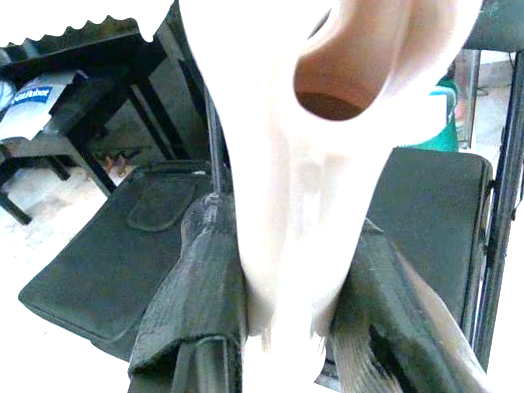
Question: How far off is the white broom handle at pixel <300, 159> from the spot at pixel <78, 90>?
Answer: around 113.3 cm

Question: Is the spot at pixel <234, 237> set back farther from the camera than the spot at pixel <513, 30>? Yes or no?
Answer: no

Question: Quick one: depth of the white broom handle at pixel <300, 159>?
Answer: around 5.4 cm

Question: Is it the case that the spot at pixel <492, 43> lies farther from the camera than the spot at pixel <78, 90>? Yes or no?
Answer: no

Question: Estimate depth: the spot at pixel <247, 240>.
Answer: around 6.5 cm

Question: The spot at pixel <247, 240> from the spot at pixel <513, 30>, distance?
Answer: around 45.0 cm

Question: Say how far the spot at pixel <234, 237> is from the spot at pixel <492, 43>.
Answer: around 44.4 cm

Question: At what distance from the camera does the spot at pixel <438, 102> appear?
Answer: around 90.5 cm

